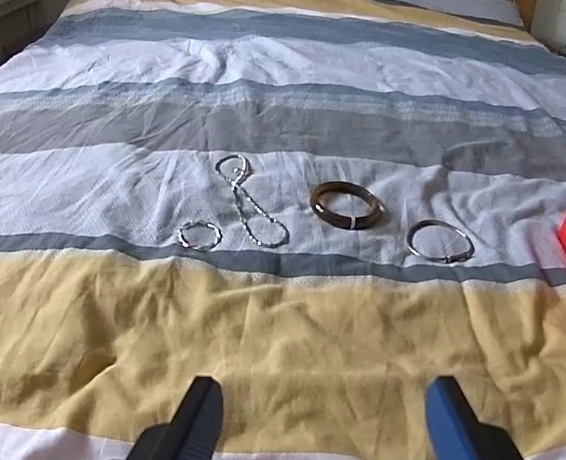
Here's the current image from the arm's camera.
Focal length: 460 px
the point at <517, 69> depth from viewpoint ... 100 cm
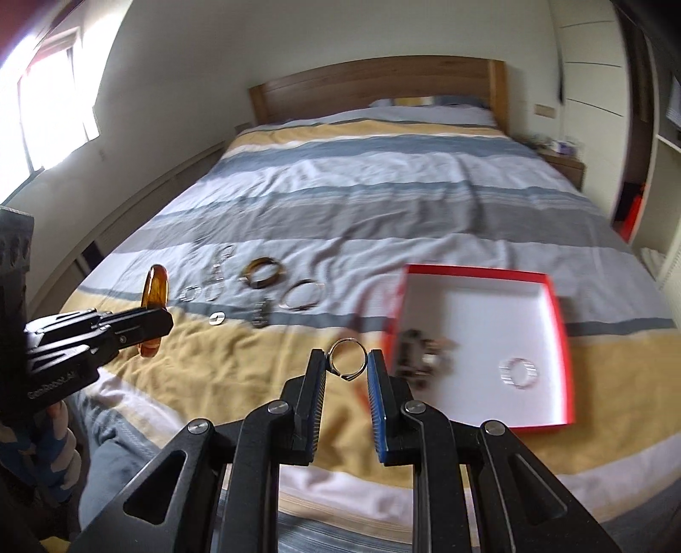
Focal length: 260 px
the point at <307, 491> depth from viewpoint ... 19 cm
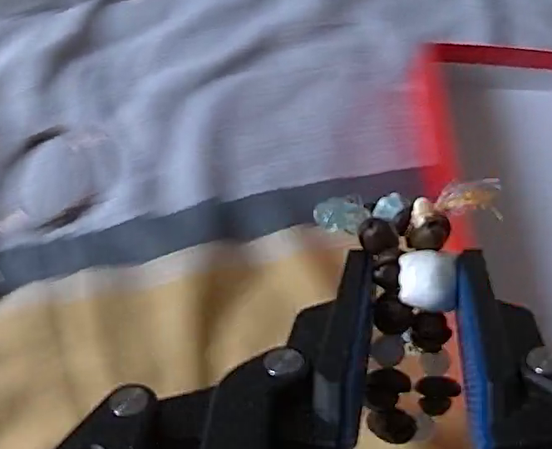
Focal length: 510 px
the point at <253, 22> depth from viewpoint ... 33 cm
